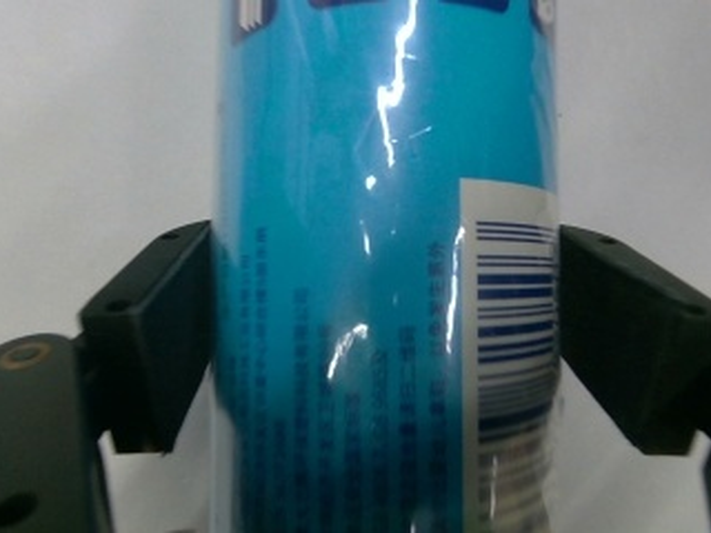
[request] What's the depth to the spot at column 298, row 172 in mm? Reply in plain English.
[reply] 68 mm or so.
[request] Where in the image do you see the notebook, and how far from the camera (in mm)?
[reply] This image doesn't seem to have a notebook in it.
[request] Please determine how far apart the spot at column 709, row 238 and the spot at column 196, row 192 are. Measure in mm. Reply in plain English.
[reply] It comes to 127 mm.
